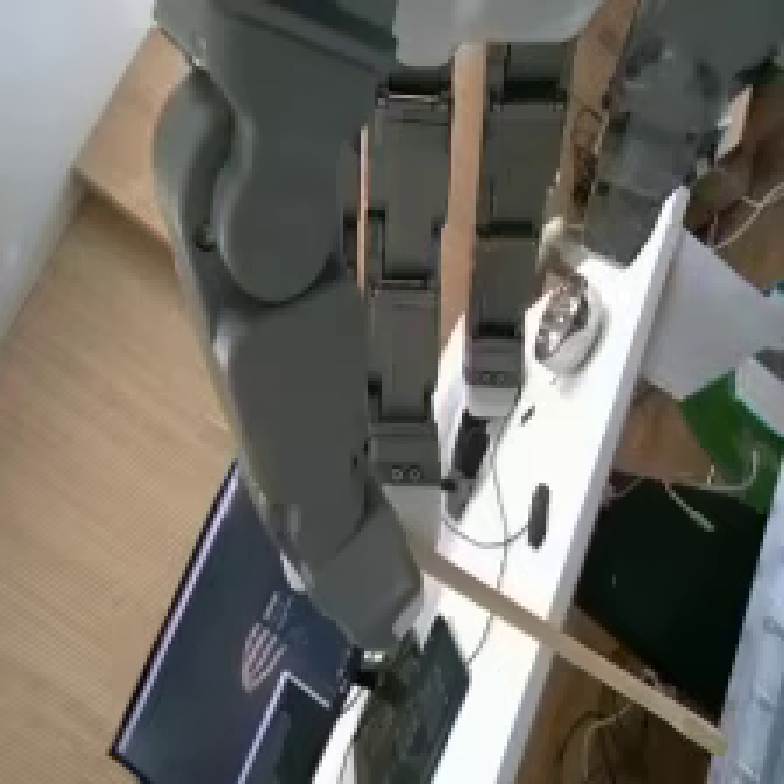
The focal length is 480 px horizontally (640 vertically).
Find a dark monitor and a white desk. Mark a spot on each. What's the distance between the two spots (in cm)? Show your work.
Dark monitor: at (229, 631), depth ≈ 82.4 cm
White desk: at (589, 421), depth ≈ 58.6 cm
Gap across the image ≈ 59.8 cm
Depth gap = 82.4 - 58.6 = 23.8 cm
Total distance = sqrt(gap across the image^2 + depth gap^2) = sqrt(59.8^2 + 23.8^2) = 64.4 cm
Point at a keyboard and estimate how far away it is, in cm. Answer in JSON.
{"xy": [411, 708], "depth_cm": 70.1}
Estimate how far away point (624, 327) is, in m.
0.596
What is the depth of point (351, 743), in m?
0.892
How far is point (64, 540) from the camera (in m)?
2.350
